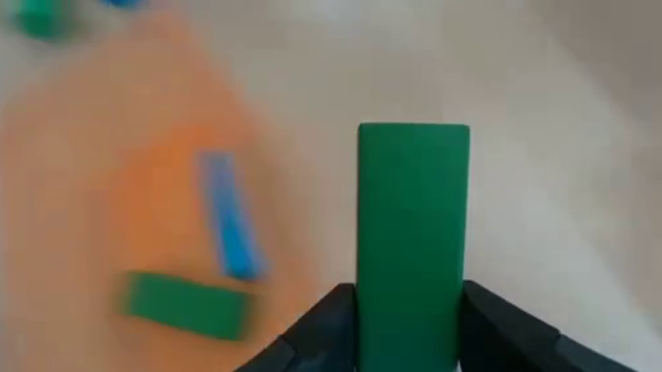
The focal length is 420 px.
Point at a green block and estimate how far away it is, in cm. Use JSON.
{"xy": [413, 154], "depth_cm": 9.2}
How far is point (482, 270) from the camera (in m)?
0.201
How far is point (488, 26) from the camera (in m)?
0.226
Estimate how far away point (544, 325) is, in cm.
7.8
